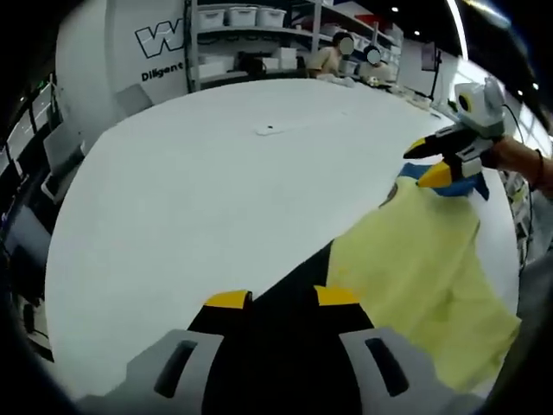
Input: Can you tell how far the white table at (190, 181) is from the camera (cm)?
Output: 20.8
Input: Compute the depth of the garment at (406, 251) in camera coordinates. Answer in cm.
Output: 13.2
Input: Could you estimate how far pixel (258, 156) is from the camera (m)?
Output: 0.246
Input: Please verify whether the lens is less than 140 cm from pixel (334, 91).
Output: yes
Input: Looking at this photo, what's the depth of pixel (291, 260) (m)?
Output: 0.144
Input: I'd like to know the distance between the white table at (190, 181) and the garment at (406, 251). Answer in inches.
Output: 9.7
